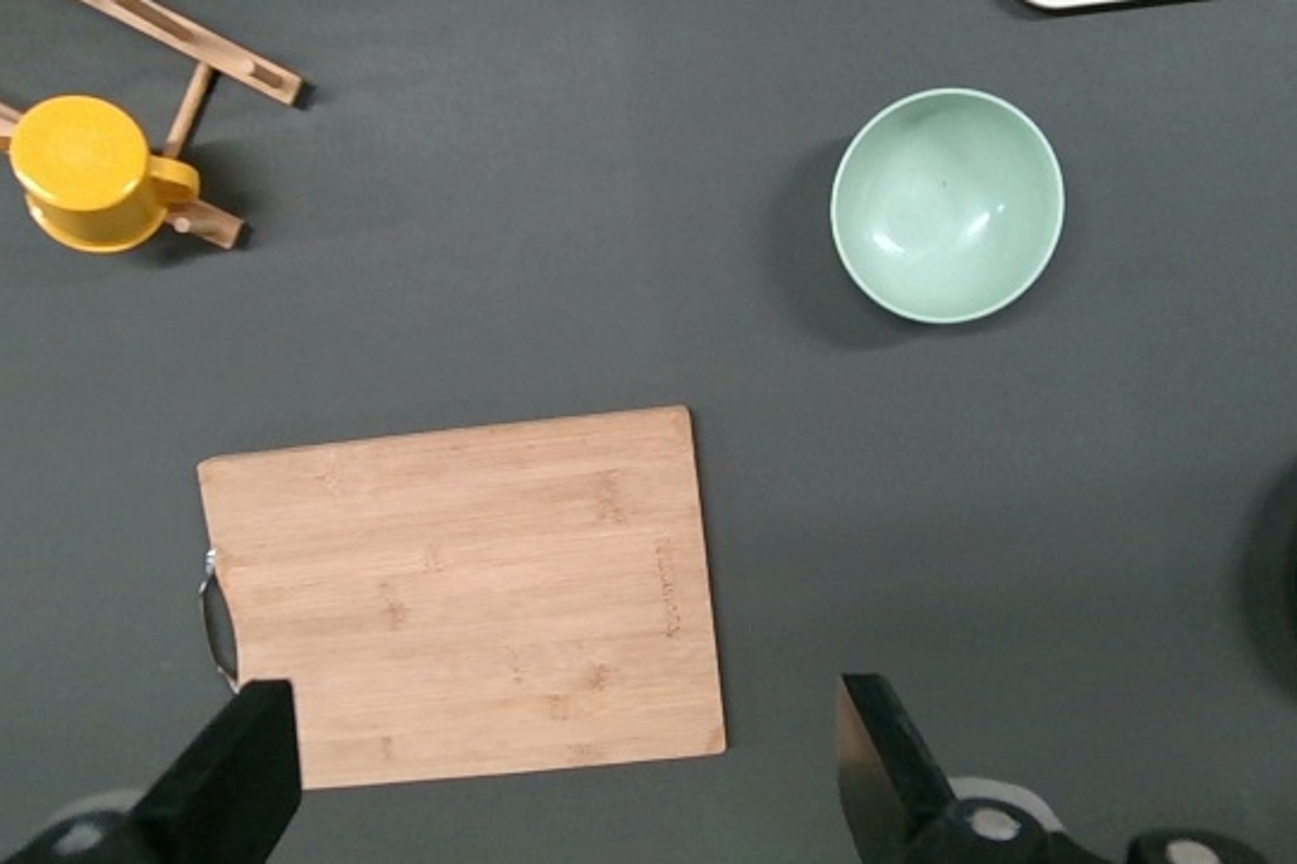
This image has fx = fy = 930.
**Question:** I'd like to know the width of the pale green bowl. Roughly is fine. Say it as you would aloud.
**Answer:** five inches

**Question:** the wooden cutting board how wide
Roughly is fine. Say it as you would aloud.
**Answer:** thirteen inches

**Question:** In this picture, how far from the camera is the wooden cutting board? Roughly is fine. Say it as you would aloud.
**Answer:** twenty-five inches

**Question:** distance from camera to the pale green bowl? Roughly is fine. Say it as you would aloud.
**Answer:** twenty-three inches

